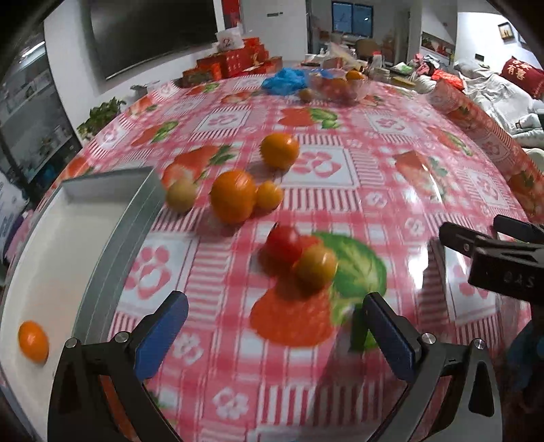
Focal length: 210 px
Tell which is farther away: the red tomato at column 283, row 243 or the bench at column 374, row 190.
bench
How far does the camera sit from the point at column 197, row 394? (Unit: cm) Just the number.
8.6
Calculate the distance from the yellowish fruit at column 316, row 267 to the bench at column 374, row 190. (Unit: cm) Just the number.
10.4
